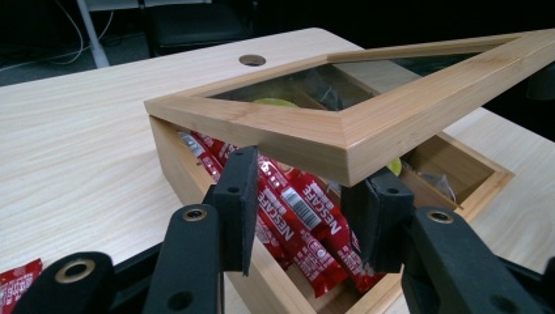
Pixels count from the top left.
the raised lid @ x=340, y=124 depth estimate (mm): 89
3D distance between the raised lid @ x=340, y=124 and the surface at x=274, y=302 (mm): 107
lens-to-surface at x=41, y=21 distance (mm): 1404
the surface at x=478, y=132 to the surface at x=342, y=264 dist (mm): 351
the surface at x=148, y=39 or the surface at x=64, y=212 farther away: surface at x=148, y=39
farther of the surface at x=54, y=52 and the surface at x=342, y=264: surface at x=54, y=52
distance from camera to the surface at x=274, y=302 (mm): 148
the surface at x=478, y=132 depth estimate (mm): 414
